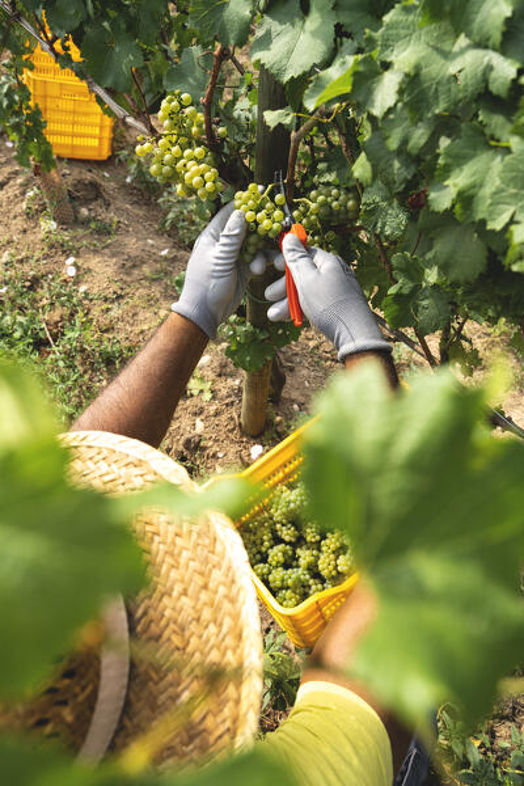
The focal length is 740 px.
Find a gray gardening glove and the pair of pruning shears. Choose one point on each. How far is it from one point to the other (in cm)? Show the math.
Gray gardening glove: at (215, 273), depth ~ 95.4 cm
Pair of pruning shears: at (303, 240), depth ~ 88.2 cm
Difference in the image plane ~ 11.3 cm
Depth difference = 95.4 - 88.2 = 7.2 cm
Distance = sqrt(difference in the image plane**2 + depth difference**2) = sqrt(11.3**2 + 7.2**2) = 13.4 cm
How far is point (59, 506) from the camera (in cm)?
34.2
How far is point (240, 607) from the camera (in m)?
0.555
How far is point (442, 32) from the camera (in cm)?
56.2
